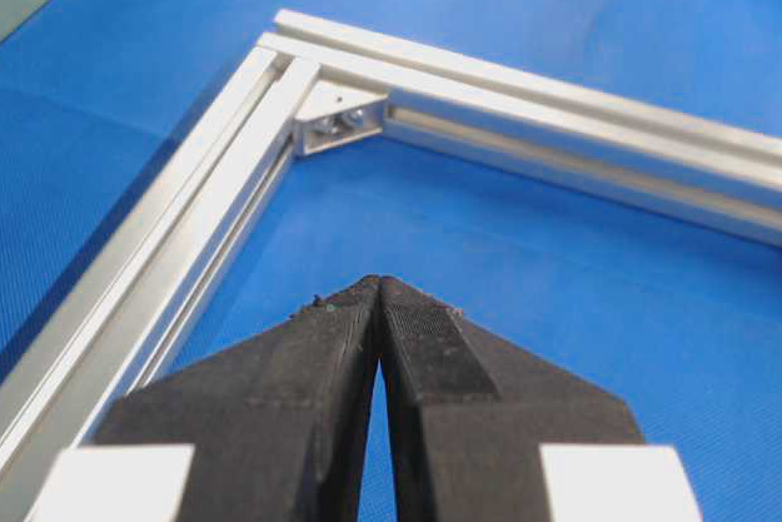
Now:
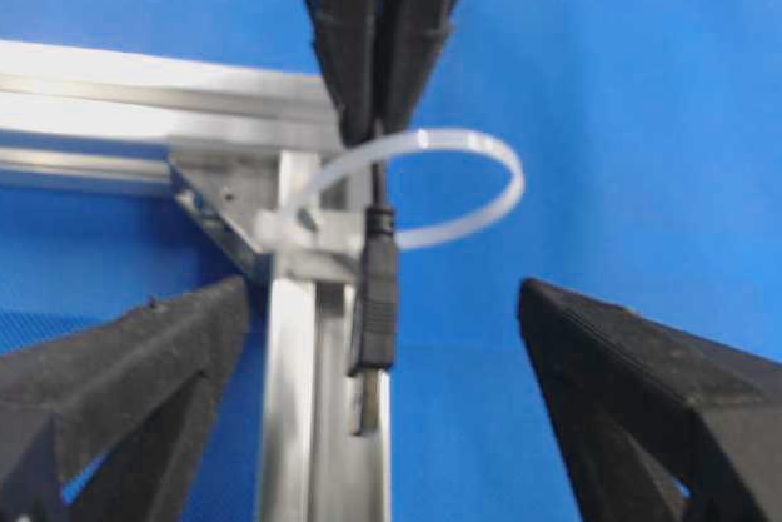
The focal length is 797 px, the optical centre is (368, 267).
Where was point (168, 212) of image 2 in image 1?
out of view
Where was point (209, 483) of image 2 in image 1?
out of view
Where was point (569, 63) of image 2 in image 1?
out of view
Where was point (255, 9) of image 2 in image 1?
out of view
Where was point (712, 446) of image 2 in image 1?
on the gripper
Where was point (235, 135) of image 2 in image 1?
out of view
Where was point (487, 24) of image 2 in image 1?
out of view
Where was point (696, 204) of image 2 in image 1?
out of view
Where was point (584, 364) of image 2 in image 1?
on the gripper
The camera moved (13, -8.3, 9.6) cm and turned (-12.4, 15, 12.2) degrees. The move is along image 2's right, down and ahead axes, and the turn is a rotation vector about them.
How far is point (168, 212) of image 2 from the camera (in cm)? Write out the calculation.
Same point in image 1: out of view, so can't triangulate
Depth ≈ 23.4 cm
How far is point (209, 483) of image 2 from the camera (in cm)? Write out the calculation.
Same point in image 1: out of view, so can't triangulate
Depth ≈ 19.8 cm
